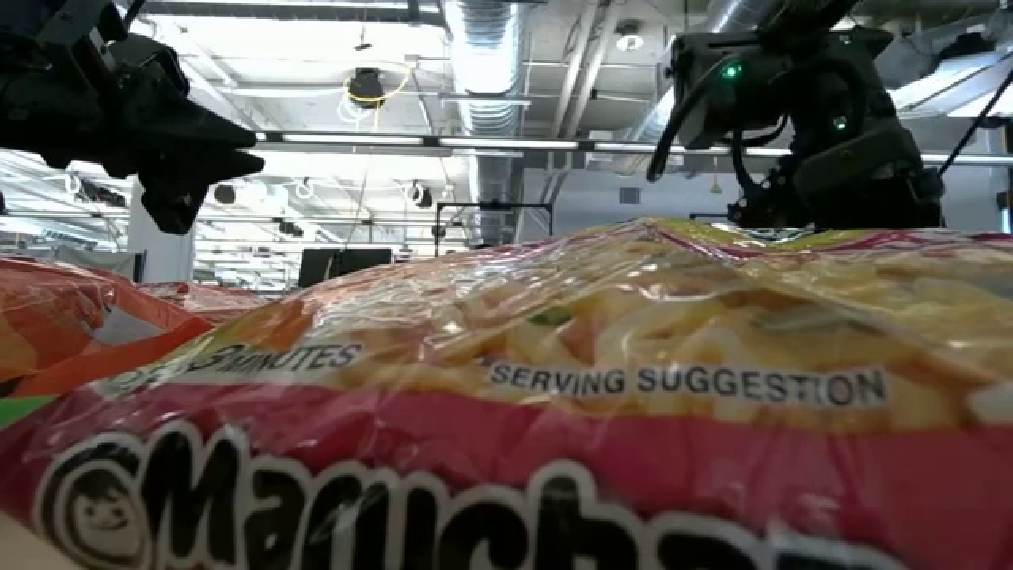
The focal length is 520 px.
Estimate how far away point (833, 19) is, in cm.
35.4
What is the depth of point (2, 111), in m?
0.349
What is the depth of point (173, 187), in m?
0.396
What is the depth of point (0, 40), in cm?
35.8
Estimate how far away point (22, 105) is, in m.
0.349
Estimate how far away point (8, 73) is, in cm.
35.6
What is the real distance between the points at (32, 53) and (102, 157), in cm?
9.8
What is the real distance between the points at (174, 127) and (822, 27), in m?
0.457
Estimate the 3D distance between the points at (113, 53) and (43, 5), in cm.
5.1
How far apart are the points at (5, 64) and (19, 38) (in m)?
0.036
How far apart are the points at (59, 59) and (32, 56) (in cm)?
13.1
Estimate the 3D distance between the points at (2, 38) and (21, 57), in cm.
1.4
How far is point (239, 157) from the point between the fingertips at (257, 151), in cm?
1.9
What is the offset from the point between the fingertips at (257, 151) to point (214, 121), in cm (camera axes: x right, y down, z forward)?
-2.1, -1.6, -2.1
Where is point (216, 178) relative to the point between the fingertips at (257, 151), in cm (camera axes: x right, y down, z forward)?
-3.4, 1.9, 0.5
